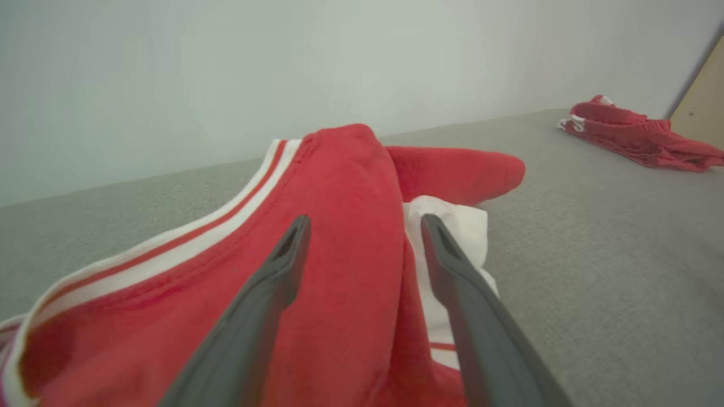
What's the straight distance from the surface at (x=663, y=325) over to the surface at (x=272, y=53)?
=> 20.6 inches
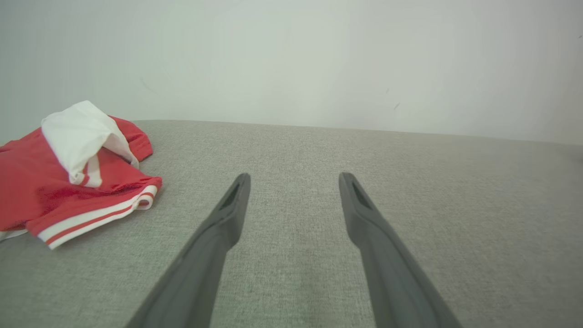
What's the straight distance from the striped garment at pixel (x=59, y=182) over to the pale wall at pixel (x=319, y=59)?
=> 18.1 inches
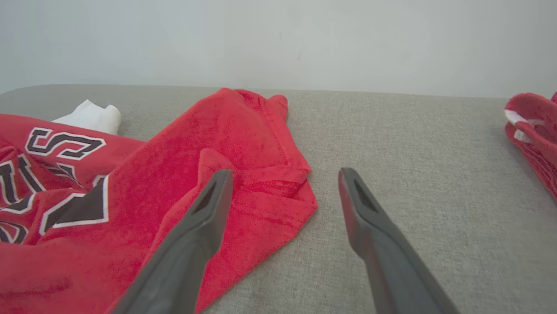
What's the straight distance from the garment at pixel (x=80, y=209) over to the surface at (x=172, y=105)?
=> 8.1 inches
